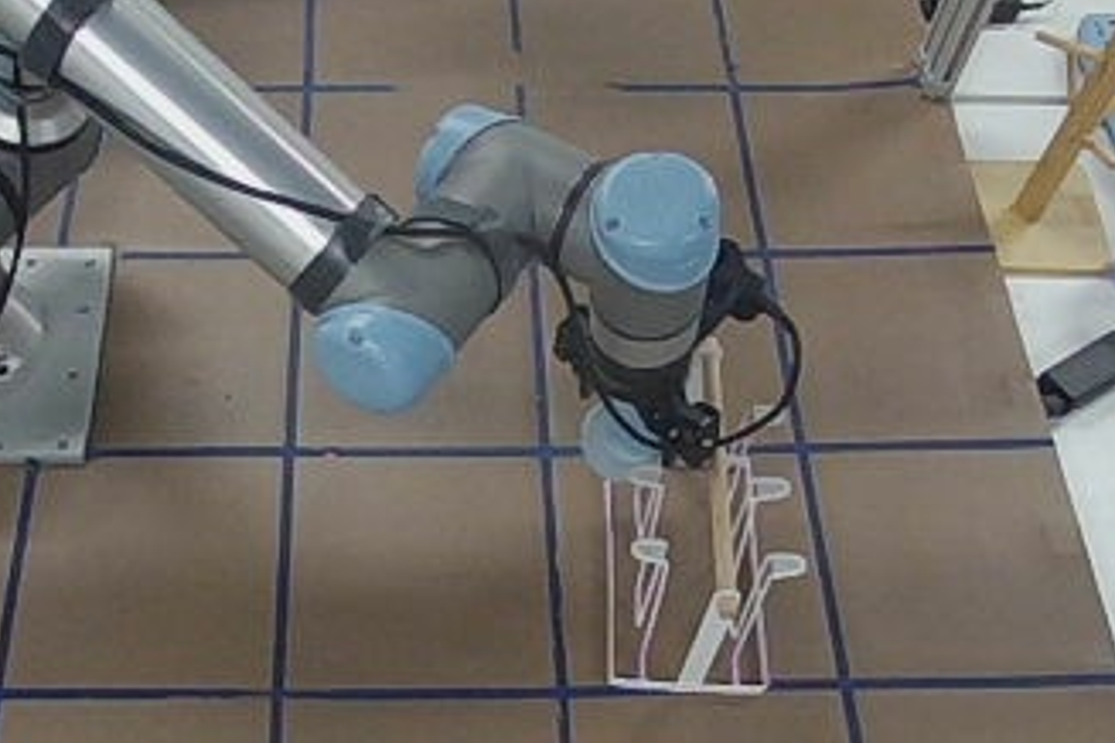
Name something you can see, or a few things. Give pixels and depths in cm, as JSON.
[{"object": "wooden mug tree stand", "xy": [1058, 209], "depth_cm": 140.1}, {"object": "black power adapter", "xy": [1086, 373], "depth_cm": 128.5}]
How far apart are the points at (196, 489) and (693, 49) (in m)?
0.786
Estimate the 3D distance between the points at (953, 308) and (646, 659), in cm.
51.3
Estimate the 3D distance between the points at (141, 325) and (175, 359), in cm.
5.8
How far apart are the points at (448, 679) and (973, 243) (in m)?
0.729
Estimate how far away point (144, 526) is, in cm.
114.4
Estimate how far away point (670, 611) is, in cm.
109.0
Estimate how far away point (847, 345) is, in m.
1.235
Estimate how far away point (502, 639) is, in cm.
108.7
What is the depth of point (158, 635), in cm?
108.9
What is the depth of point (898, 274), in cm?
127.7
